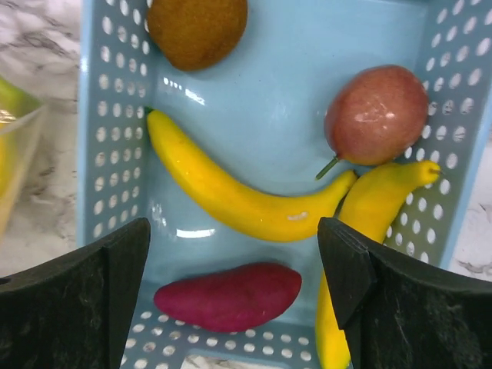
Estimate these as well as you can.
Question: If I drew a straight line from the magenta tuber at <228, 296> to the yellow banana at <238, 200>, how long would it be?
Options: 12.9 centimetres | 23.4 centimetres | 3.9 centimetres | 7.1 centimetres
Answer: 7.1 centimetres

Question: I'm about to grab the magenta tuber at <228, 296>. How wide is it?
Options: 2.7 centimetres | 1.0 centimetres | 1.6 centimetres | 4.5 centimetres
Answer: 4.5 centimetres

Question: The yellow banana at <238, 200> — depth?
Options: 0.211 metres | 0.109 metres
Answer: 0.211 metres

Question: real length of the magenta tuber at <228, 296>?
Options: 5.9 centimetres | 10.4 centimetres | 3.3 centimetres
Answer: 10.4 centimetres

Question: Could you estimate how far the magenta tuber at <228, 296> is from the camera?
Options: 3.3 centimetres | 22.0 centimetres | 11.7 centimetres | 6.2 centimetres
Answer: 22.0 centimetres

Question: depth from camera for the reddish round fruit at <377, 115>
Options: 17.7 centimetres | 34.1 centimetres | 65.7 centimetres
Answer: 17.7 centimetres

